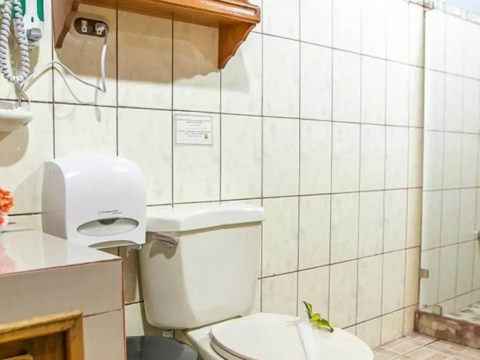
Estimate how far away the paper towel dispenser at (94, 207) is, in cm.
133.1
